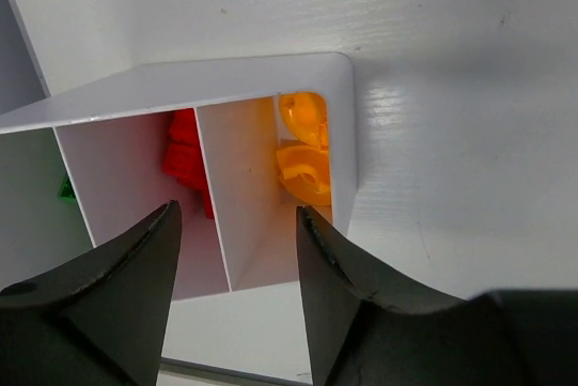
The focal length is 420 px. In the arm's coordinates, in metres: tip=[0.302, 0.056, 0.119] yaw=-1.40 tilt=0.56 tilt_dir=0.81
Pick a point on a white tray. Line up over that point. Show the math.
White tray: pixel (182, 85)
Spot straight below the gripper: (307, 123)
Error right in the picture: about -0.049 m
Error up in the picture: about 0.029 m
Picture right, in the arm's axes = (cos(yaw), sin(yaw)) = (cos(-1.40), sin(-1.40)) = (0.170, -0.985)
Picture up, in the arm's axes = (-sin(yaw), cos(yaw)) = (0.985, 0.170)
Move = error right * picture right + error up * picture up = -0.049 * (0.170, -0.985) + 0.029 * (0.985, 0.170) = (0.020, 0.053) m
New position = tip + move = (0.302, 0.056) + (0.020, 0.053) = (0.322, 0.109) m
Distance to move = sqrt(0.020^2 + 0.053^2) = 0.057 m
Lined up before the move (within 0.02 m)? 0.057 >= 0.02, so no
